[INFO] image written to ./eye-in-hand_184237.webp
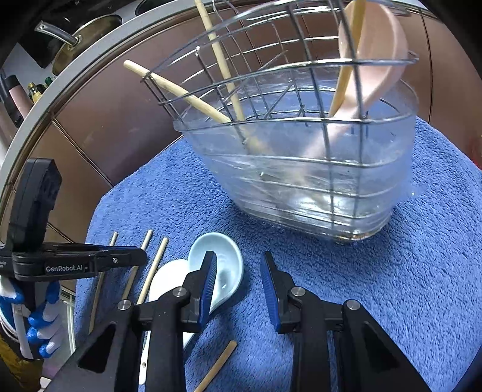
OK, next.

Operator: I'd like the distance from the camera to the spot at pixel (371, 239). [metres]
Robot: 0.110
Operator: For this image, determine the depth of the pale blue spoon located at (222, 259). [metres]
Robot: 0.144
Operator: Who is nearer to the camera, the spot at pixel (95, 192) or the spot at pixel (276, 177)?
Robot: spot at pixel (276, 177)
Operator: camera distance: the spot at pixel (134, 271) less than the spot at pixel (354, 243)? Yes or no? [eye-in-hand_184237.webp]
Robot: no
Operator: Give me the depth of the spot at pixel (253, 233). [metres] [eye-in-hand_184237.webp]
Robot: 0.157
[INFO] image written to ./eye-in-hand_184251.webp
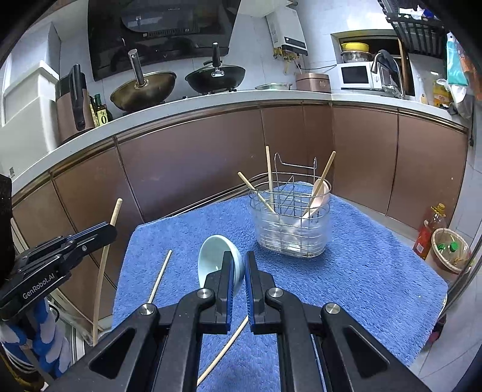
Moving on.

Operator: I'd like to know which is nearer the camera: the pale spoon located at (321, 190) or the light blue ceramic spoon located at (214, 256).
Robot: light blue ceramic spoon
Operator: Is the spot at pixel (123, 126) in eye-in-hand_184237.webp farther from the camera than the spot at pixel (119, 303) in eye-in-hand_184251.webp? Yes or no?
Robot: yes
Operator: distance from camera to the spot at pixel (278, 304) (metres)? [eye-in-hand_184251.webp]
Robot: 0.072
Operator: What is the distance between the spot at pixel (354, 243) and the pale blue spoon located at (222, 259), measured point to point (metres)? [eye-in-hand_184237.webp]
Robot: 0.103
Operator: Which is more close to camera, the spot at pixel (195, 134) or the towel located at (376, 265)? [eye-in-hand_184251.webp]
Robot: towel located at (376, 265)
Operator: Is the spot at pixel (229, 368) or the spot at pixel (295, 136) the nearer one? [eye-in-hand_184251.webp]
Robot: spot at pixel (229, 368)
